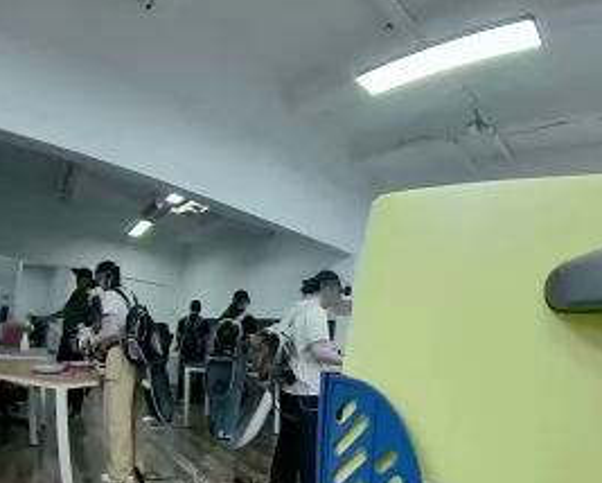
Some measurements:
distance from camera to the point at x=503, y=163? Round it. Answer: 2.8 meters
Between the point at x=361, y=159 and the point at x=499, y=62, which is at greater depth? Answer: The point at x=361, y=159
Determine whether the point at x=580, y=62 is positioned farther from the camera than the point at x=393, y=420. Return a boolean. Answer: True
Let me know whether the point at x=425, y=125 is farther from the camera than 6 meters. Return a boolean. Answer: False
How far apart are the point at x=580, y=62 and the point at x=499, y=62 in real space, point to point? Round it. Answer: 0.6 meters
